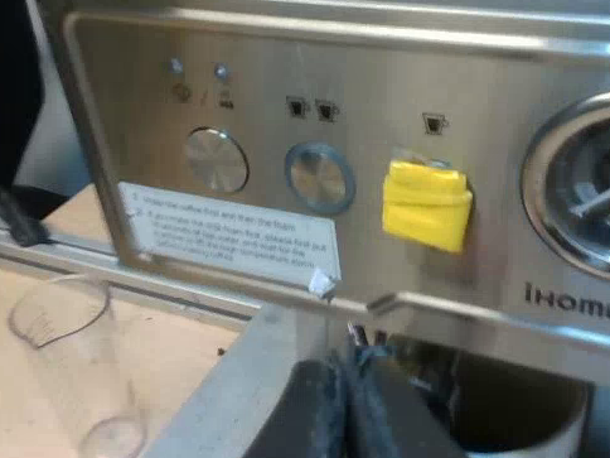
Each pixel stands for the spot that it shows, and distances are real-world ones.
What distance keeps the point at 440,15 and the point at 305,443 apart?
0.105 m

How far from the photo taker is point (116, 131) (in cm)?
21.9

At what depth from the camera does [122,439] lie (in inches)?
18.76

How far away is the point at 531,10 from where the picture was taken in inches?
6.13

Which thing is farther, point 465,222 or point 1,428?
point 1,428

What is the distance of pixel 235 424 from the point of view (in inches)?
18.08

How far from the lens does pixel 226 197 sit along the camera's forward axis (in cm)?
21.5

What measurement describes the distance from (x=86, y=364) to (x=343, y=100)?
0.315m

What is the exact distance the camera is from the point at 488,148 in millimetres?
174

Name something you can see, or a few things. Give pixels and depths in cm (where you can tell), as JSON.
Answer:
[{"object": "yellow sticker", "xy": [426, 205], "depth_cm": 18.4}, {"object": "metal rail", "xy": [49, 247], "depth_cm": 66.4}, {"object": "empty measuring glass", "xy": [74, 364]}]

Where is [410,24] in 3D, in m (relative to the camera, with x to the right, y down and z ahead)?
(0.023, -0.045, 0.169)

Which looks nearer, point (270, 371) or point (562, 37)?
point (562, 37)

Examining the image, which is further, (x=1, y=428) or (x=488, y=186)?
(x=1, y=428)

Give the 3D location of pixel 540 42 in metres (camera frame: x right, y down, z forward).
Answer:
(0.048, -0.038, 0.157)

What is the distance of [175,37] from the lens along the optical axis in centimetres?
19.4

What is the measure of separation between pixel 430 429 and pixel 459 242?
9.5cm

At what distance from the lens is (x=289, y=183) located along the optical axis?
203 mm

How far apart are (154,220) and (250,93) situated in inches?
2.29
